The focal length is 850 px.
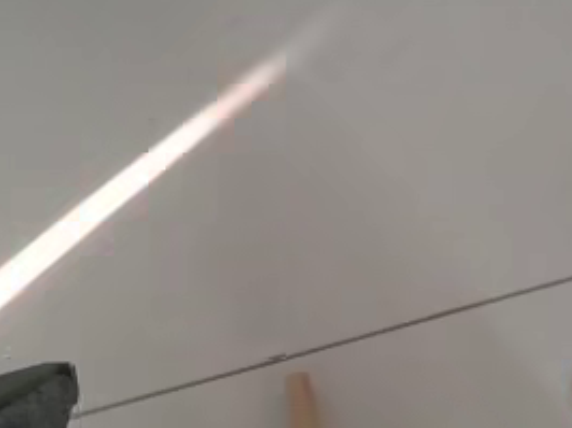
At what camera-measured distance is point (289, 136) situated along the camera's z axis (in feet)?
0.976

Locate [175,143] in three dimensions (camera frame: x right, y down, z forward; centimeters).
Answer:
(-3.8, -2.4, 30.1)

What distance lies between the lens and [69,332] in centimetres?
25.1

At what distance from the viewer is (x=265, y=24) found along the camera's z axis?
13.24 inches

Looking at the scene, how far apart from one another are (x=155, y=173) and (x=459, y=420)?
0.436ft

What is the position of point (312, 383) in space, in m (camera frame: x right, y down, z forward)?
(0.007, 0.047, 0.231)

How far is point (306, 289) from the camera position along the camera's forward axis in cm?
25.4

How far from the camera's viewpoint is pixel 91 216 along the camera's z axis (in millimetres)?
281

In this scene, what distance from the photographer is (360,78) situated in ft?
1.029

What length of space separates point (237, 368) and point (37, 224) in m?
0.090

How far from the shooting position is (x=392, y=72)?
31.4 cm

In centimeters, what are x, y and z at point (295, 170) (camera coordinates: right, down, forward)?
(0.3, -1.4, 28.6)

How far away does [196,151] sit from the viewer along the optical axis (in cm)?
29.7

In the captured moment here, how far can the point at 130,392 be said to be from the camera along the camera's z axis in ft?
0.771
